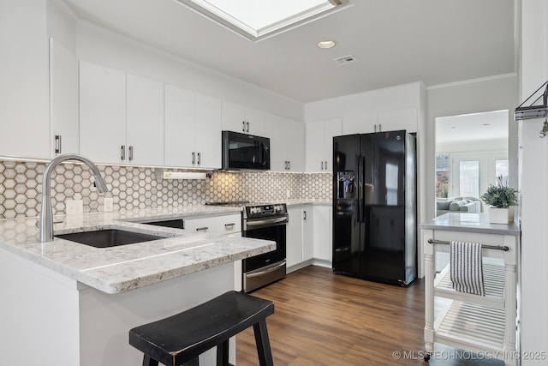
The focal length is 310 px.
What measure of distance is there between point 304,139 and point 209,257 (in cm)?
398

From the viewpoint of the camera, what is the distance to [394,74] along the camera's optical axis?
3617mm

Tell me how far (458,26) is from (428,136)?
5.95ft

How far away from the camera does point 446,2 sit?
7.16ft

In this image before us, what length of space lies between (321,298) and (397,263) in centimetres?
104

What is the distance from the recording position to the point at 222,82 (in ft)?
11.8

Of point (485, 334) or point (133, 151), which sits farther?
point (133, 151)

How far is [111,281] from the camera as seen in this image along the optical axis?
79 cm

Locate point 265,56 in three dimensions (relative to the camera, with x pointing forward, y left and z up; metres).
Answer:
(3.08, 0.09, 1.24)

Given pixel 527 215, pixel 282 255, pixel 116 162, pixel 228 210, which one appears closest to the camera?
pixel 527 215

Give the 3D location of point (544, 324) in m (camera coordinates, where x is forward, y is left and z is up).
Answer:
(1.45, -1.24, -0.65)

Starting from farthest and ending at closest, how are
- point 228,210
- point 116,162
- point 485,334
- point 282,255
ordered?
point 282,255, point 228,210, point 116,162, point 485,334

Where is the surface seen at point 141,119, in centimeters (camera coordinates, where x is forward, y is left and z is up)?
(276, 116, 56)

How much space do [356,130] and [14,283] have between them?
3.93m

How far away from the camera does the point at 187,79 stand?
10.6 ft

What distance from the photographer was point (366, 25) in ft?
8.14

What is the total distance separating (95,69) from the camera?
246cm

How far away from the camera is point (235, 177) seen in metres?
4.04

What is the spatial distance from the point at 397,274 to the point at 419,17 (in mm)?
2643

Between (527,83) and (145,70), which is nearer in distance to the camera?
(527,83)

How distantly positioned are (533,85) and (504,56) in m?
2.07

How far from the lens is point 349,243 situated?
3992 mm

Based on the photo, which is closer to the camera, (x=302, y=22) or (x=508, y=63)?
(x=302, y=22)
